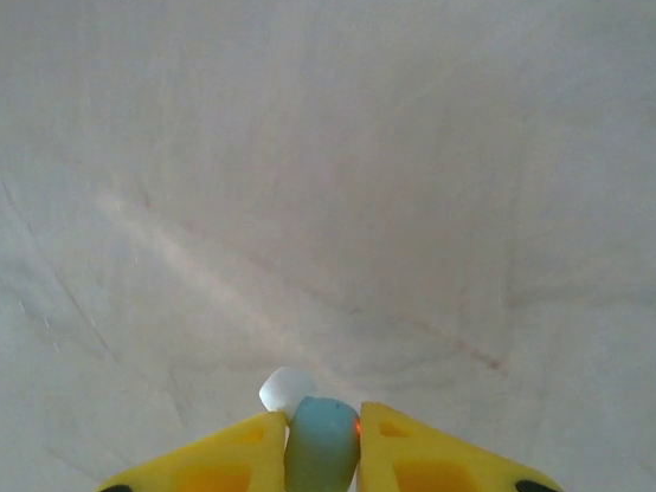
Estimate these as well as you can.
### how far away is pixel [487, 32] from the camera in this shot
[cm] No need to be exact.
10 cm

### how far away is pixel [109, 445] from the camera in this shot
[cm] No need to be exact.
15 cm

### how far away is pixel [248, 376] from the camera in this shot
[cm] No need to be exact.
13 cm

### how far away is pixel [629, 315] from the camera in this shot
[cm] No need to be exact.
11 cm

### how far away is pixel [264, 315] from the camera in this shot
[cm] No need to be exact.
12 cm

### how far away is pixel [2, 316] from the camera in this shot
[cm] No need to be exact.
14 cm

